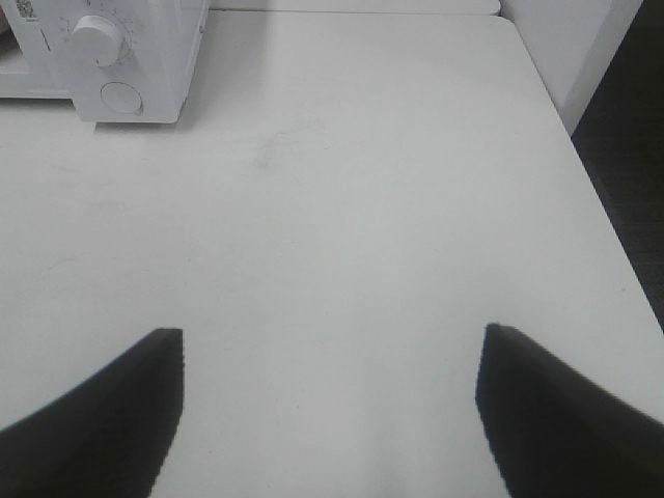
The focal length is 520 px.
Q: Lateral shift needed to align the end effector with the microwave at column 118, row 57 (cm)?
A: Left 17.2 centimeters
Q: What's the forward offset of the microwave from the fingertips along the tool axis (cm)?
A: 36.4 centimeters
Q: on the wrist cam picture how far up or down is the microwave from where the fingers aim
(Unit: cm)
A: Up 5.0 centimeters
